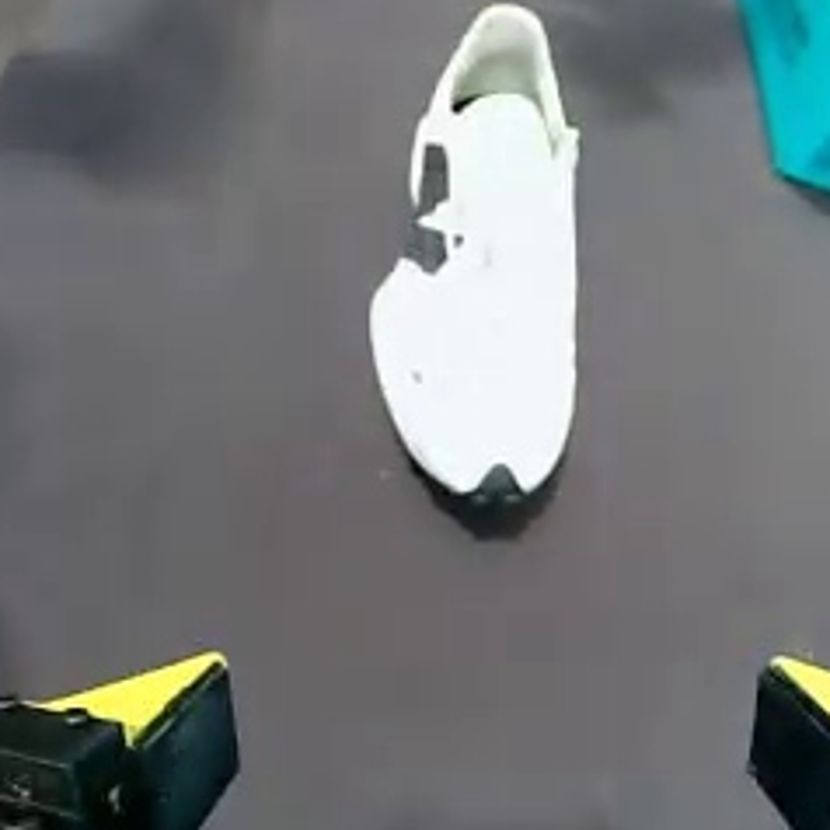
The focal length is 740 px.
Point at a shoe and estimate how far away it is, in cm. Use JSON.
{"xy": [476, 298], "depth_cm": 36.2}
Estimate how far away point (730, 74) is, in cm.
60.1
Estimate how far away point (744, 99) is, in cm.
58.8
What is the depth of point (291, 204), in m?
0.45
